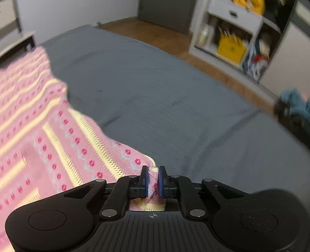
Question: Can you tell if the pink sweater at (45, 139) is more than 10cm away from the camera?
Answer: Yes.

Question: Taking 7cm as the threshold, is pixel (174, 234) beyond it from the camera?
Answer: No.

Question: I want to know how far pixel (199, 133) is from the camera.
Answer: Maybe 24.9cm.

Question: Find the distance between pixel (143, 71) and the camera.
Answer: About 32.5cm from the camera.

